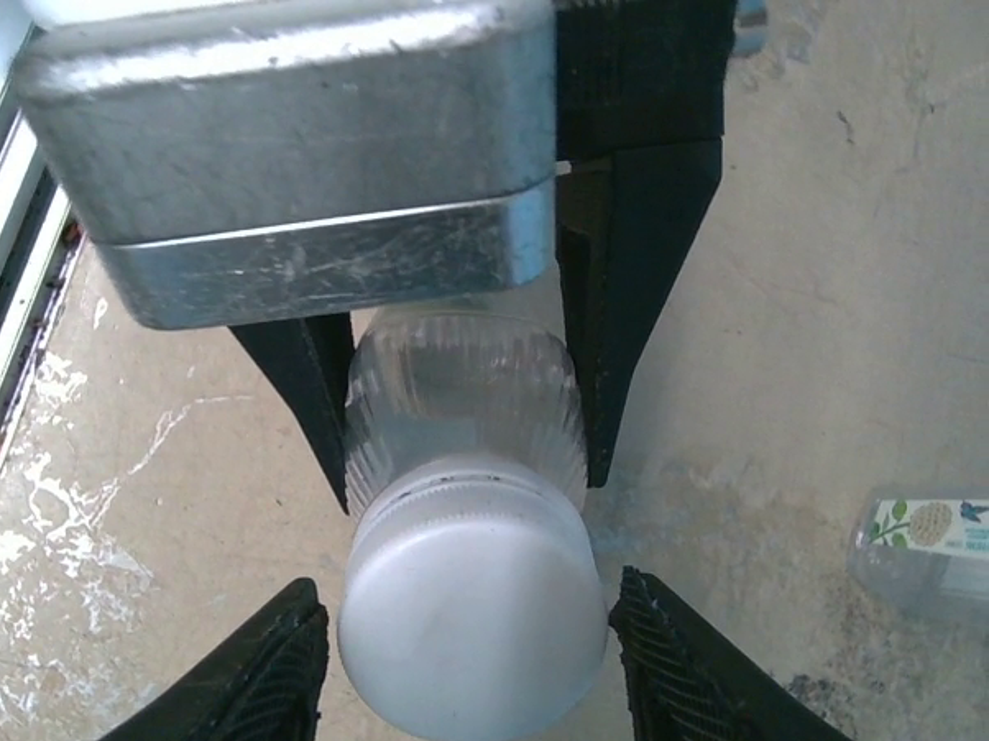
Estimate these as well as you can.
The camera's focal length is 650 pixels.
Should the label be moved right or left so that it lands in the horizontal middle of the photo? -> left
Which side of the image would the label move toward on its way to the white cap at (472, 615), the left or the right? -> left
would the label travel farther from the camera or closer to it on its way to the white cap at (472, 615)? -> closer
